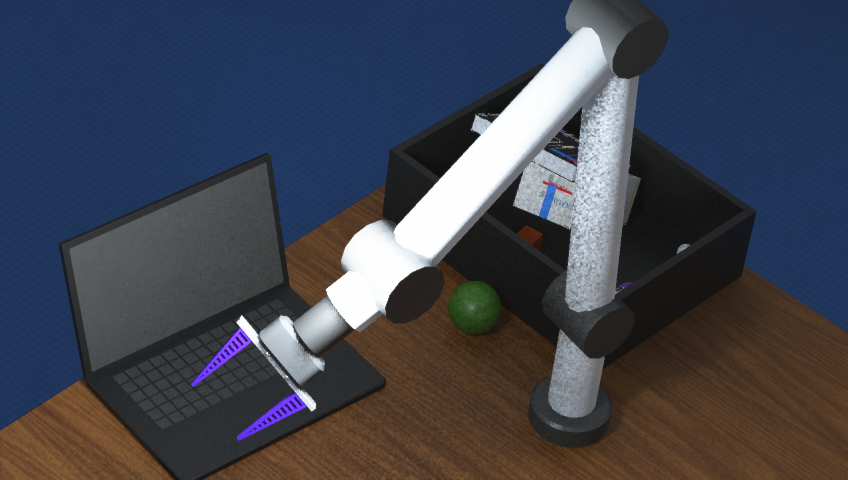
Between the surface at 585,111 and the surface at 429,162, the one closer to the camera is the surface at 585,111.
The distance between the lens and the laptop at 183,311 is 3.6 m.
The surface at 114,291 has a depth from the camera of 3.5 m.
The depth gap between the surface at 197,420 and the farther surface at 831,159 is 1.7 m.
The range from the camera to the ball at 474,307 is 3.6 m.
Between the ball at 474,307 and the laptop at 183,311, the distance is 0.4 m.
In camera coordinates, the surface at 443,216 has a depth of 3.1 m.
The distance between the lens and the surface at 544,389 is 3.6 m.
